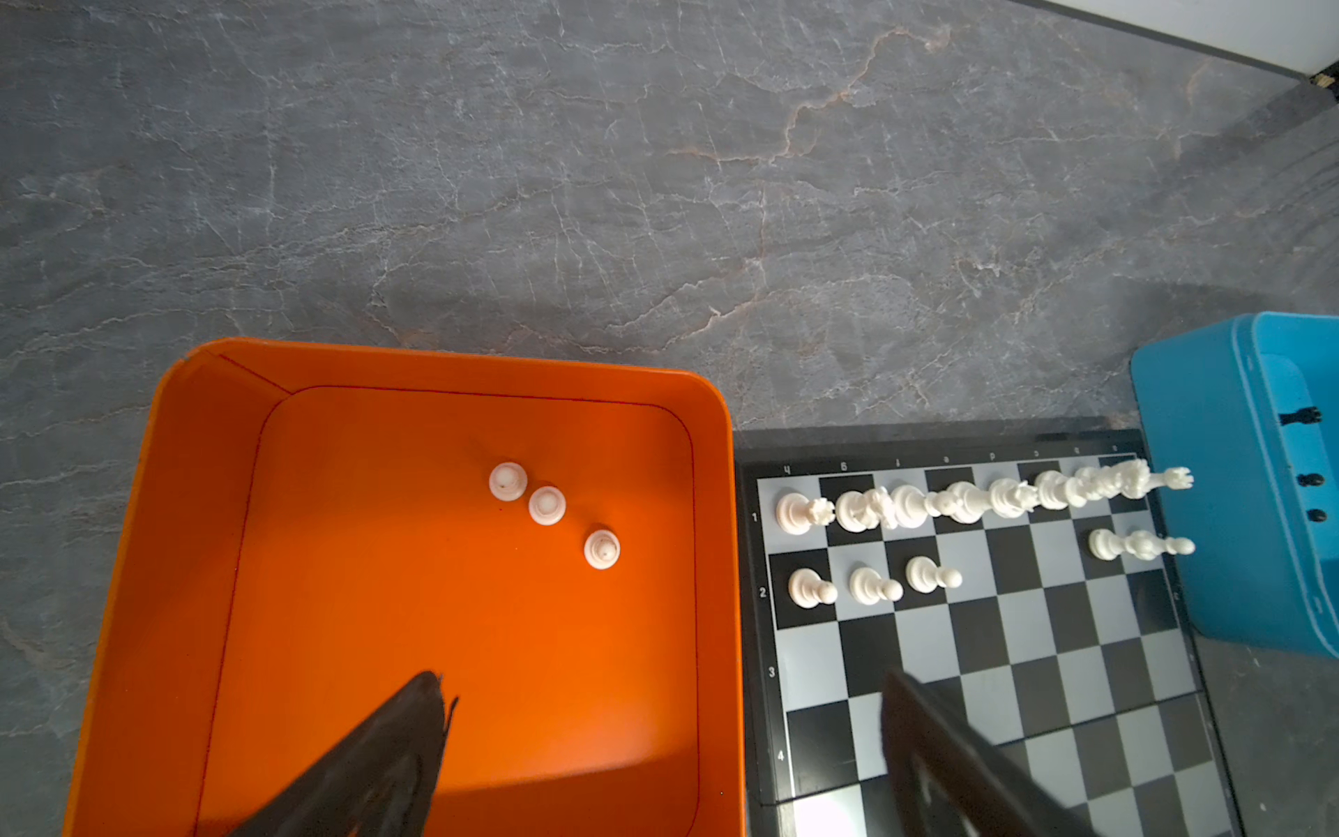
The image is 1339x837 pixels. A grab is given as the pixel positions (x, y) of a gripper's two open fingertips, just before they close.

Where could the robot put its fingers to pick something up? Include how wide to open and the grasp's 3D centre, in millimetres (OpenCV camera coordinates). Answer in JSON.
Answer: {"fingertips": [[922, 541], [922, 608]], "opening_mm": 29, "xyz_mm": [125, 67, 228]}

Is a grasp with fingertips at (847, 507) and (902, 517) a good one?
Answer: No

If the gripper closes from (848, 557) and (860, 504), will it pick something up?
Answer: No

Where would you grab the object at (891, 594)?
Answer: [[860, 611], [873, 557]]

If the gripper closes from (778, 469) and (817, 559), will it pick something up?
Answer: Yes

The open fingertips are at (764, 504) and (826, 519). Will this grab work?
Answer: Yes

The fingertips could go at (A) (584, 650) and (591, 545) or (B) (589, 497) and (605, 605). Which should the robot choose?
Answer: B

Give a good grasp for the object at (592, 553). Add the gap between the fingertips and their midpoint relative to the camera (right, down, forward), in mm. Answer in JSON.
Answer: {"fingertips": [[593, 625], [608, 478]], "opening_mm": 59, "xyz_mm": [-29, 51, 210]}

